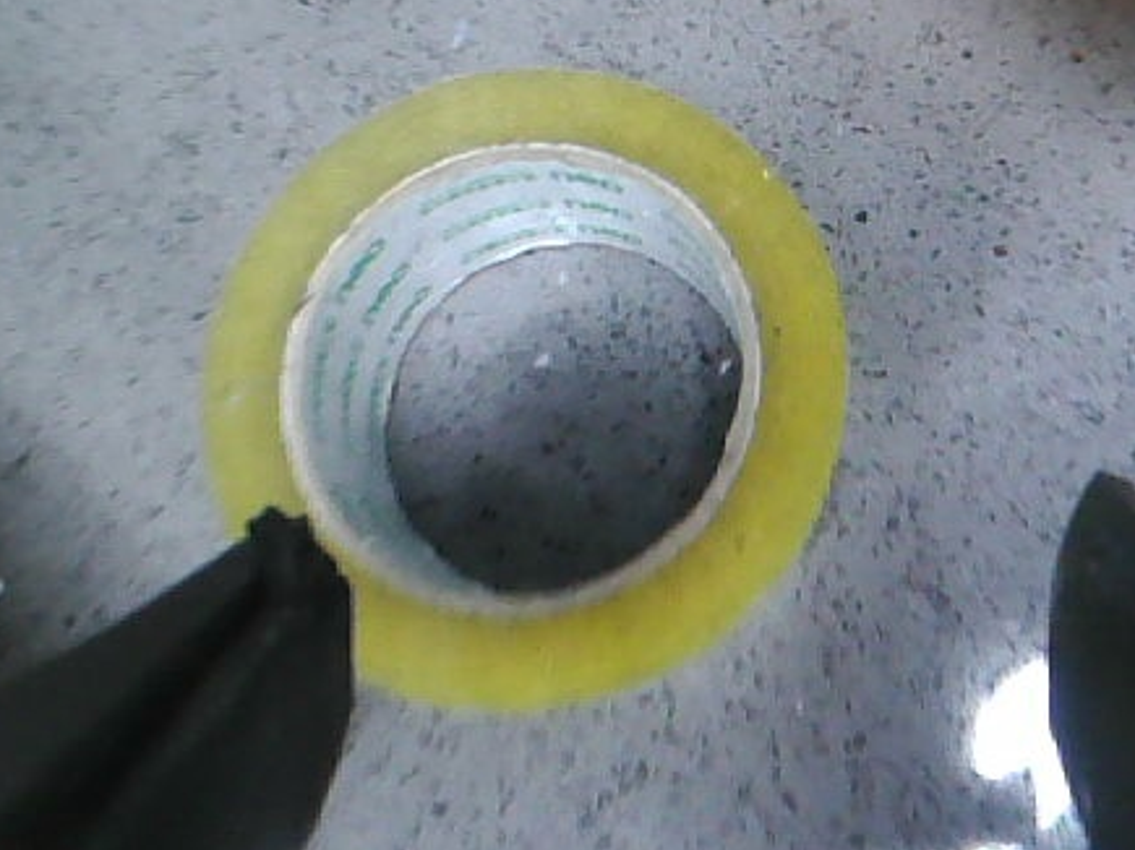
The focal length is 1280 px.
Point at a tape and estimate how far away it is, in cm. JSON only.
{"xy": [491, 168], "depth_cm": 23.2}
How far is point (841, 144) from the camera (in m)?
0.276
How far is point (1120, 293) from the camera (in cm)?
26.4
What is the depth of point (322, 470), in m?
0.220
